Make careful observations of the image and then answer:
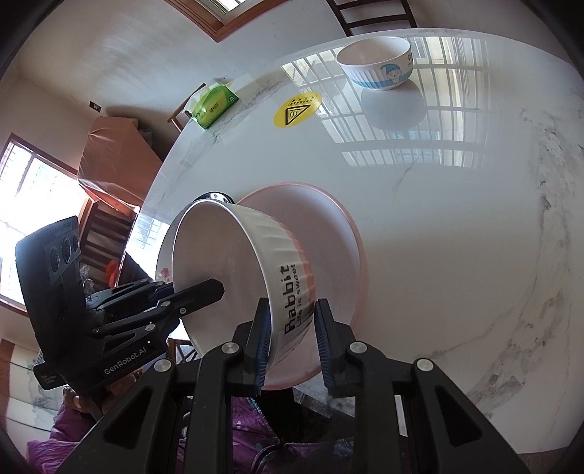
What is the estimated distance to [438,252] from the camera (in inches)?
6.34

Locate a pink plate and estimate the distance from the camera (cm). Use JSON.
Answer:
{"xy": [328, 233], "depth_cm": 16.0}

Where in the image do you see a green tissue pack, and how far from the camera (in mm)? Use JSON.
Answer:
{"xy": [213, 104], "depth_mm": 489}

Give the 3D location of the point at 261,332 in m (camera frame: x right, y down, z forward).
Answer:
(-0.012, 0.035, 0.089)

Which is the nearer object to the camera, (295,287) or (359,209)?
(295,287)

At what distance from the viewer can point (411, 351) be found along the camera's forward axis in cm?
14.8

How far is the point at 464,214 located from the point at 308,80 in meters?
0.389

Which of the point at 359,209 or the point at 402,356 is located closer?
the point at 402,356

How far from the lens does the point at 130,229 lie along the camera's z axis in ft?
7.696

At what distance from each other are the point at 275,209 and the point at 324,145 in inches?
5.83

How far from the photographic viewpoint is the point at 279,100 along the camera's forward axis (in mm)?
384

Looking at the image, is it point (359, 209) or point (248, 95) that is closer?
point (359, 209)

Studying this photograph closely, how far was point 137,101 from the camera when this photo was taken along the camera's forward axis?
1.408 metres

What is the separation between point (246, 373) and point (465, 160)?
25.2cm

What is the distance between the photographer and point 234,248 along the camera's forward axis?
0.174 meters

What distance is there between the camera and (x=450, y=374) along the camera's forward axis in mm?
122

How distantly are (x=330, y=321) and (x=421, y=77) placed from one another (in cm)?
35.9

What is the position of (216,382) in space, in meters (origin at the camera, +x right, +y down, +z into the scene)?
(-0.024, 0.043, 0.060)

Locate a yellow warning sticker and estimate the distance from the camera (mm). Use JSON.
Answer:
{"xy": [298, 109], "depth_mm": 336}

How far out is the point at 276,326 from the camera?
9.2cm

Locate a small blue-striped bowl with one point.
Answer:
(376, 62)
